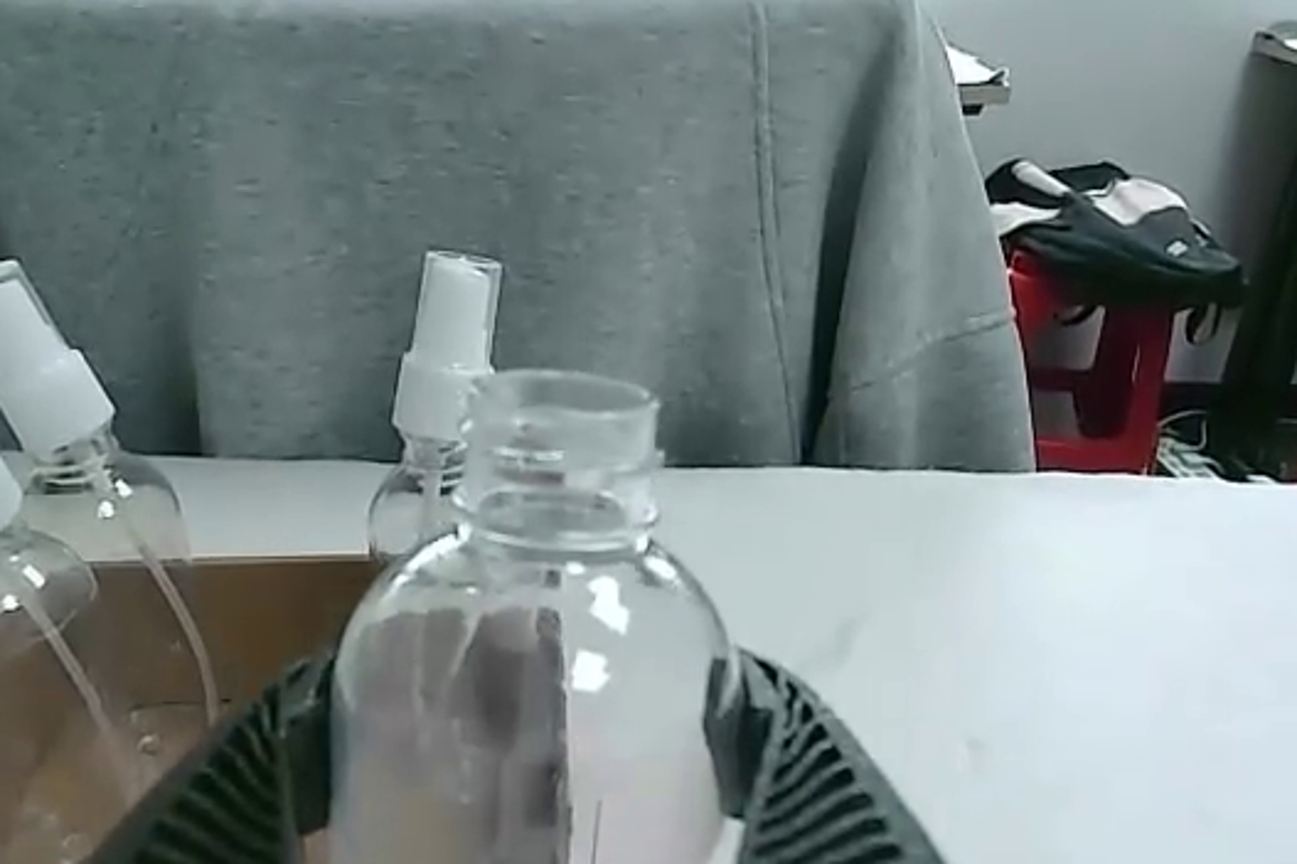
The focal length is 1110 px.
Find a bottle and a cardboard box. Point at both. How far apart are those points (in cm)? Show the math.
Bottle: at (532, 675), depth ≈ 12.0 cm
Cardboard box: at (269, 614), depth ≈ 33.5 cm
Gap in the image plane ≈ 8.8 cm
Depth gap = 33.5 − 12.0 = 21.5 cm
Straight-line distance = √(gap in the image plane² + depth gap²) = √(8.8² + 21.5²) = 23.2 cm
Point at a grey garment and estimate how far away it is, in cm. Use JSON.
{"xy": [717, 176], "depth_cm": 46.5}
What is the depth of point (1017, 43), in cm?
193.3
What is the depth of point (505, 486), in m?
0.12
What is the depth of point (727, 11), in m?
0.43
